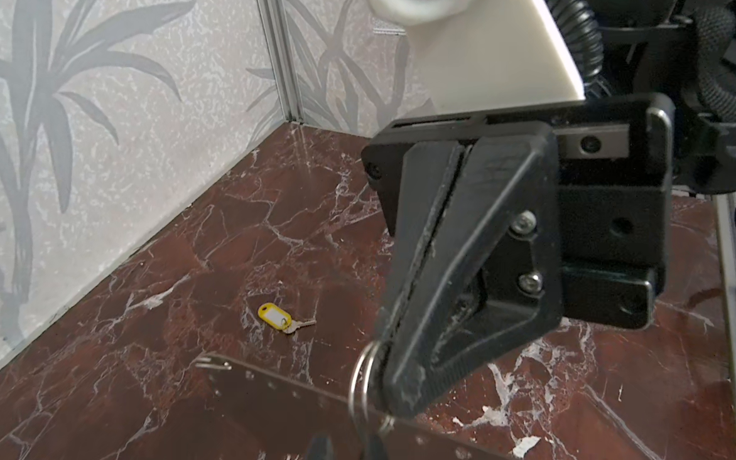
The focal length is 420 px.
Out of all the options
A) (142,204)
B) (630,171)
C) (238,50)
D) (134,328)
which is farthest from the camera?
(238,50)

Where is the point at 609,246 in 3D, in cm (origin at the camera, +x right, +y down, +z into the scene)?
(7.9, 0.5, 14.4)

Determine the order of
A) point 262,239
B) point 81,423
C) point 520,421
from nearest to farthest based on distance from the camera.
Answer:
1. point 520,421
2. point 81,423
3. point 262,239

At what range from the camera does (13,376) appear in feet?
1.559

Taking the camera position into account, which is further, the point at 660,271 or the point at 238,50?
the point at 238,50

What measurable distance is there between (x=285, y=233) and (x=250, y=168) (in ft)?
0.632

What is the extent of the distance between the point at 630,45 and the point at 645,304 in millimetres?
99

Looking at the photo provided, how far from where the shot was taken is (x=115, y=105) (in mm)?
581

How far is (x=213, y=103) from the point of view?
735 millimetres

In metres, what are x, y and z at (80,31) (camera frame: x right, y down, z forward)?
(-0.372, -0.240, 0.517)

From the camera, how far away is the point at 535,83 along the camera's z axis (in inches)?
5.68

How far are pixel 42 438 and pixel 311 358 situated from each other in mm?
284

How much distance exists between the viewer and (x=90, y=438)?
1.366 feet

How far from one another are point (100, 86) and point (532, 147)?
62.0cm

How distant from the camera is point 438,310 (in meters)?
0.112

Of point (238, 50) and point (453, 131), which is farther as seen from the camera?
point (238, 50)

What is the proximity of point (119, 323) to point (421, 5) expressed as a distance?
542 mm

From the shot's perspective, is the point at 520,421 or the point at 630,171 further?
the point at 520,421

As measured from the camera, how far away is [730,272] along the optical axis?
1.633ft

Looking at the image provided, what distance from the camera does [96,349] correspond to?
493mm

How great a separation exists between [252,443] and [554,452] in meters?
0.272

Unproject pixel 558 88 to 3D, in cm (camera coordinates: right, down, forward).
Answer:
(6.3, -4.4, 14.3)

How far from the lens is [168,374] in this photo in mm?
462
